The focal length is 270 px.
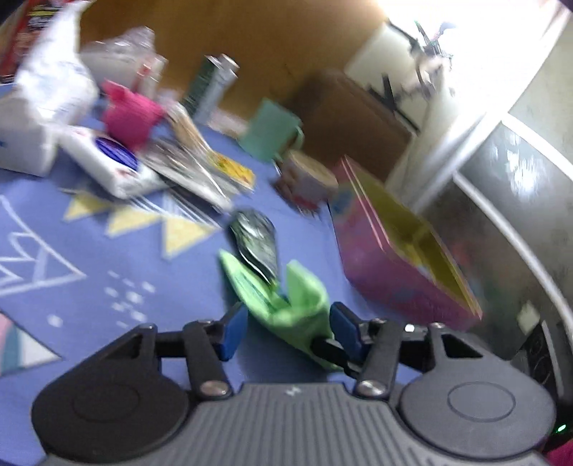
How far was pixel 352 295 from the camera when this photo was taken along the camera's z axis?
28.4 cm

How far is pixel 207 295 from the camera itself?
176 mm

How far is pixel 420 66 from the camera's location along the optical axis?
47.5cm

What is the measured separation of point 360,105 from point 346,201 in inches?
10.95

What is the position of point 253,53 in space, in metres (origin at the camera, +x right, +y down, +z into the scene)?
(-0.074, -0.358, 0.405)

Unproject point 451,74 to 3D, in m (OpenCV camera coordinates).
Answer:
(0.436, -0.471, 0.532)

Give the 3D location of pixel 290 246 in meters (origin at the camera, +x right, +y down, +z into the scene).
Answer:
(-0.003, 0.001, 0.284)

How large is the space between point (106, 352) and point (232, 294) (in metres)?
0.125

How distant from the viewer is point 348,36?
1.367 feet

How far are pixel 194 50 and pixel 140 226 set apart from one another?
0.389 m

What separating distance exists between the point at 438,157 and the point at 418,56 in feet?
1.055

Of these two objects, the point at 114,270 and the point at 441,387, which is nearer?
the point at 441,387

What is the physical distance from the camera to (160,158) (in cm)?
22.7

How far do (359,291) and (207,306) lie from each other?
189 millimetres

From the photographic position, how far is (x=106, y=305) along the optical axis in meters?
0.123

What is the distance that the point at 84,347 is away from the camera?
0.321 ft

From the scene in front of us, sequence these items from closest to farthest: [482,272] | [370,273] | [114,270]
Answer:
[114,270] → [370,273] → [482,272]

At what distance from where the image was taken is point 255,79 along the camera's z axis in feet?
1.460

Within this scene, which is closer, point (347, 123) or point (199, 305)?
point (199, 305)

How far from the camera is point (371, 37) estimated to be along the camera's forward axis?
425 millimetres

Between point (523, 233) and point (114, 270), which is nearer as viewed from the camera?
point (114, 270)

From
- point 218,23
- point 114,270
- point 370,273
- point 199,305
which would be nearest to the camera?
point 114,270

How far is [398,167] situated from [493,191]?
0.297m
